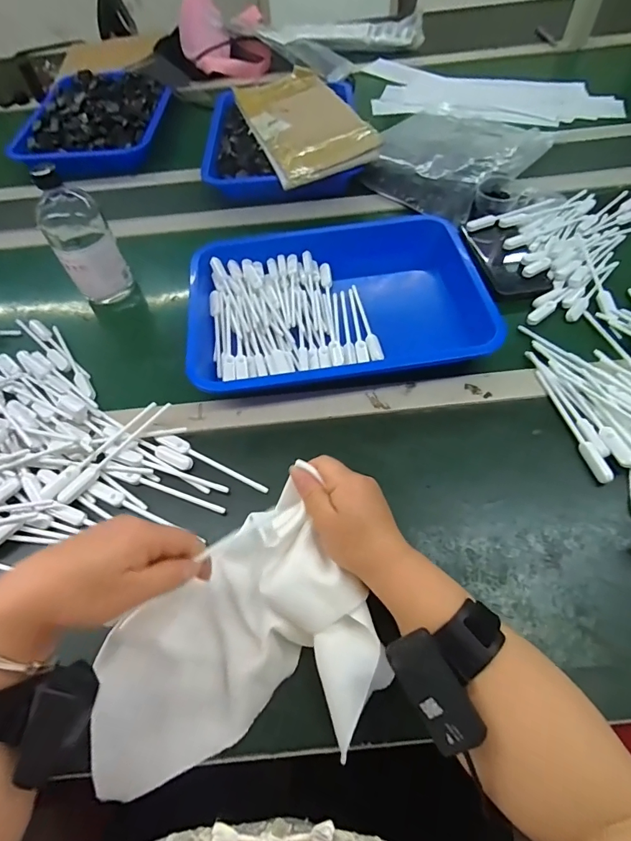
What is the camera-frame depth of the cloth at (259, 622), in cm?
35.1
